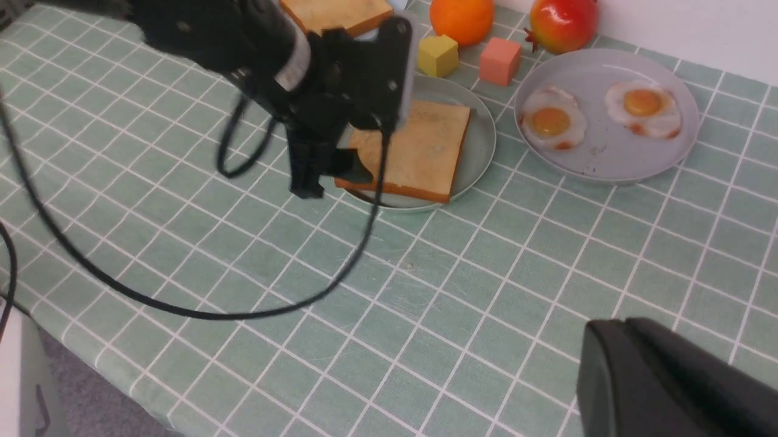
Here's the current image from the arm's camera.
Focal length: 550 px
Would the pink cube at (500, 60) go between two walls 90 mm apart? yes
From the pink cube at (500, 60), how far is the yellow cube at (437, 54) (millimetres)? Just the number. 71
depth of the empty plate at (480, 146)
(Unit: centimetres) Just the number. 59.4
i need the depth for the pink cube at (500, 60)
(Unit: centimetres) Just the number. 62.2
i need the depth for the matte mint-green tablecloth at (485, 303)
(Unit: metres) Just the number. 0.503
